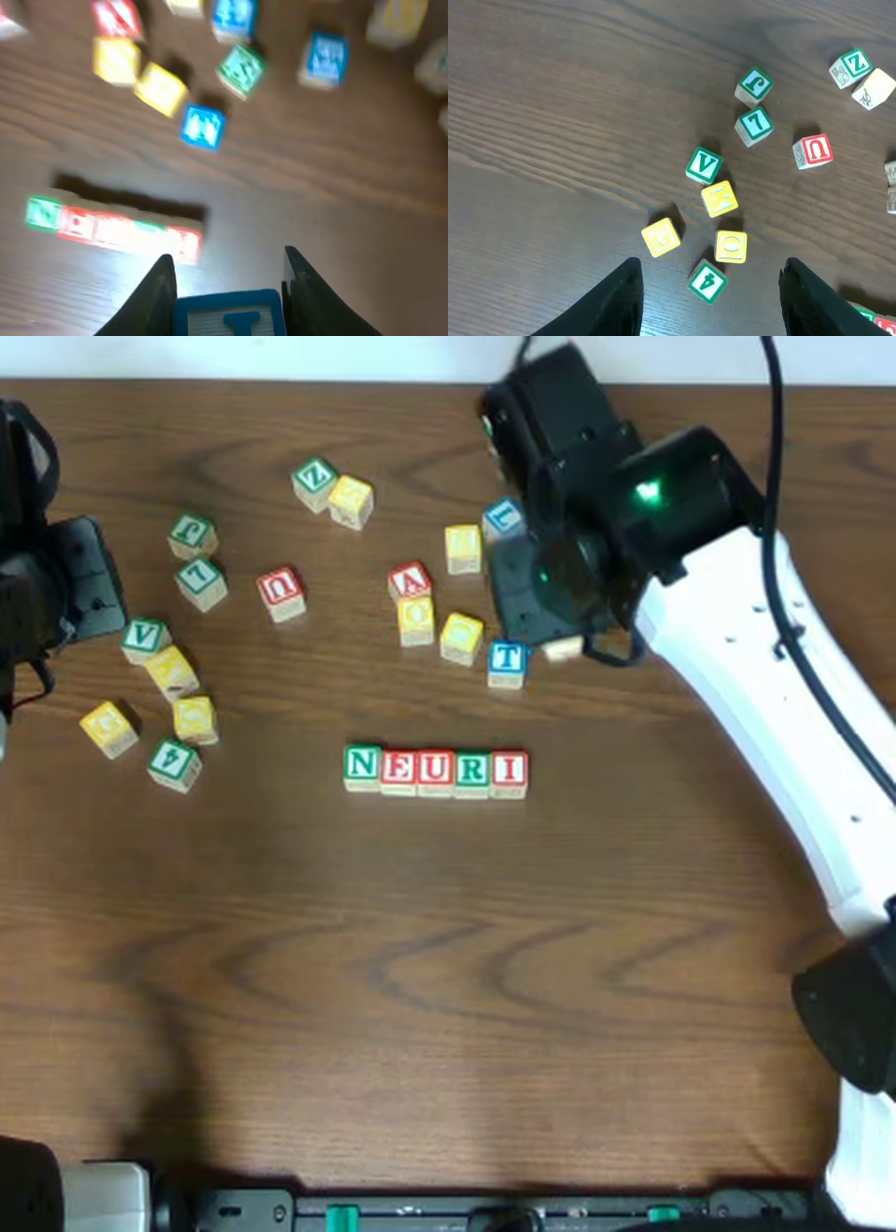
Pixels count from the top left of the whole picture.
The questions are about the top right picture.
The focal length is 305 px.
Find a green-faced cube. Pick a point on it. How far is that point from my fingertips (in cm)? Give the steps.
Where the fingertips would meet: pixel (706, 275), depth ≈ 9.5 cm
Green-faced cube: pixel (708, 282), depth ≈ 29.5 cm
Ahead = object depth - fingertip depth = 29.5 - 9.5 = 20.0 cm
Right of the fingertips ≈ 0.0 cm
Down from the fingertips ≈ 7.7 cm
Distance = √(ahead² + right² + down²) = √(20.0² + 0.0² + 7.7²) = 21.4 cm
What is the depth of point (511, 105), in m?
0.342
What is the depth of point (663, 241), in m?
0.298
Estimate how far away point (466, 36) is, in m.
0.353
